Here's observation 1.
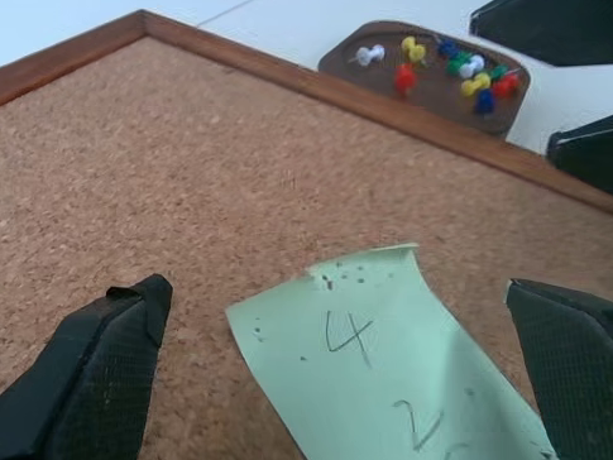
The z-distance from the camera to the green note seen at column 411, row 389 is 10.8 centimetres.
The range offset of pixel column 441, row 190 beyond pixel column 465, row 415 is 5.9 centimetres.
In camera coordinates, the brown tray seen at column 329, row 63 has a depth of 22.3 centimetres.
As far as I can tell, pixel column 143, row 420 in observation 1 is 8.6 centimetres from the camera.
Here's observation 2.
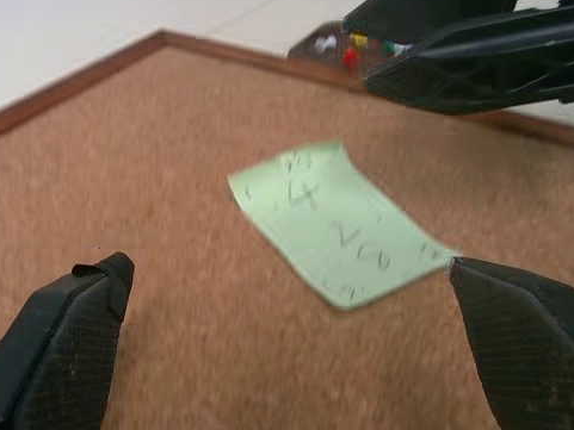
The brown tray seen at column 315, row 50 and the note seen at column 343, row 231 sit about 16.8 centimetres from each other.
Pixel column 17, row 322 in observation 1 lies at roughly 10.7 centimetres from the camera.
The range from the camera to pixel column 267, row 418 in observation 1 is 9.9 centimetres.
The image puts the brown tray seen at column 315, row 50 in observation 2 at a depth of 29.6 centimetres.
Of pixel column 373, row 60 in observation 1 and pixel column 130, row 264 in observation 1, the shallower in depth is pixel column 130, row 264 in observation 1.
